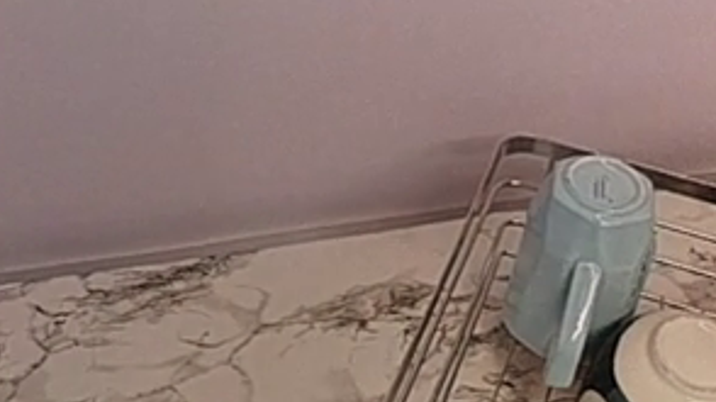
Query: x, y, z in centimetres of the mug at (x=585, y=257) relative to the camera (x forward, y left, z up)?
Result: 43.0, -13.7, -1.8
